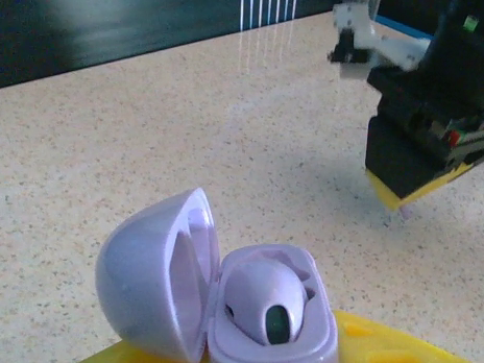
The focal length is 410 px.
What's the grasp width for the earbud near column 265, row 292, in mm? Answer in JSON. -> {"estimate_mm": 13}
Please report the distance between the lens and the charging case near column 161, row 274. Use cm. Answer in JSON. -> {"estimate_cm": 6}
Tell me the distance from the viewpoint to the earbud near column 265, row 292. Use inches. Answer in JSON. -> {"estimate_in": 2}
